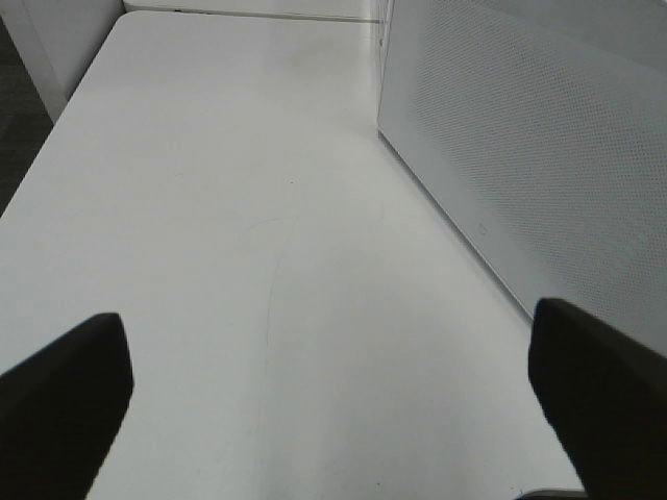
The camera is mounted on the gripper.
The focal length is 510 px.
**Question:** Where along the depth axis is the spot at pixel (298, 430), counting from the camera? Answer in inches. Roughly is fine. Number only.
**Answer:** 14

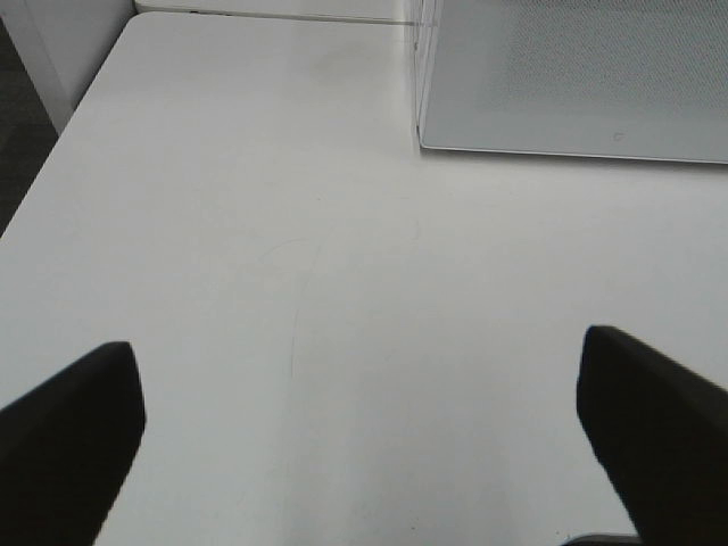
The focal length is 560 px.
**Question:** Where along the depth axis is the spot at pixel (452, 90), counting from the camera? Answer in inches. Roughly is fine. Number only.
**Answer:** 19

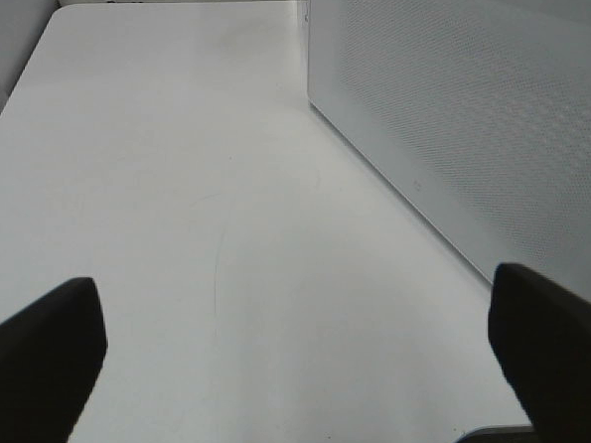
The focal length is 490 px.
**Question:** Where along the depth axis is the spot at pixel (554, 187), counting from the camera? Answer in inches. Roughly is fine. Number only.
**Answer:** 12

